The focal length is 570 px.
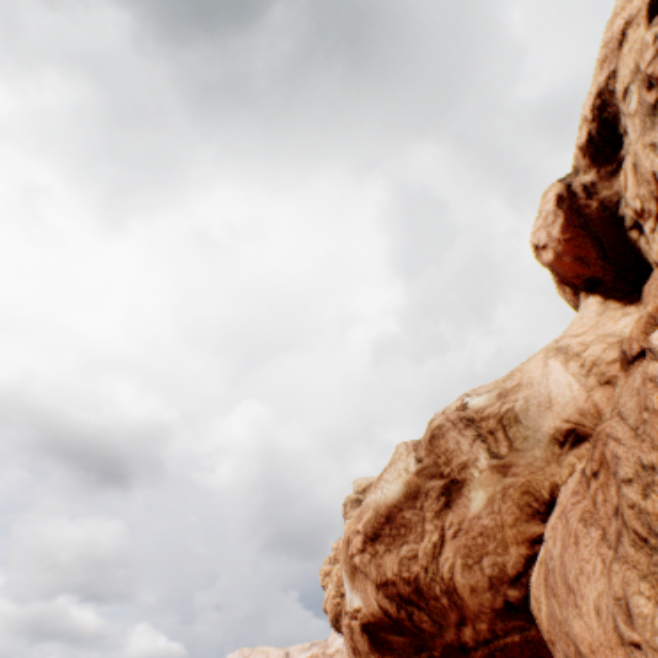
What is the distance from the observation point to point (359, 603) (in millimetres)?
20102

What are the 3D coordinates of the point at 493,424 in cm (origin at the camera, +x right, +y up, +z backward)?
(548, -332, -1889)

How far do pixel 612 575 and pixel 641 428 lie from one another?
9.62 feet

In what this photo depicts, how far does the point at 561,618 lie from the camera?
1273 cm

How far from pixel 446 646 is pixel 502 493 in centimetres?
552

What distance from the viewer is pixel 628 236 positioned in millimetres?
18606

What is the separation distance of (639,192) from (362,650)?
17.9 meters

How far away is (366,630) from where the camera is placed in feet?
65.0

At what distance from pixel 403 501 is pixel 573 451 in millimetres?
6116

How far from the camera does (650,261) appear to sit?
18240mm

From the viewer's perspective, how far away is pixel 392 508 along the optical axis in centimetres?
2019

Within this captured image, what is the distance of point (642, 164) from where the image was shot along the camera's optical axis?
15832 millimetres

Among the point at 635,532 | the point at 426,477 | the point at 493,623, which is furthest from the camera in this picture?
the point at 426,477

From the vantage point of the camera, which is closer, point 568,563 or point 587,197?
point 568,563

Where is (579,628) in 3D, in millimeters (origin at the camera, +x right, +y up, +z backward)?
(5312, -6426, -11563)

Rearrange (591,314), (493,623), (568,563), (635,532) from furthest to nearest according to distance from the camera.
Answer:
(591,314), (493,623), (568,563), (635,532)

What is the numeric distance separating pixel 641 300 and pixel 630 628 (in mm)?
11405

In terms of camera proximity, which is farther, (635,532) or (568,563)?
(568,563)

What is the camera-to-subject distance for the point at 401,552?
19430mm

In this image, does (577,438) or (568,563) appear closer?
(568,563)

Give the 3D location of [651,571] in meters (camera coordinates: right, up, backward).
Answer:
(5.39, -4.11, -9.25)

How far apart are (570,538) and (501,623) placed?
5.97 meters

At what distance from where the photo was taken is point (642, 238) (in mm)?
18173
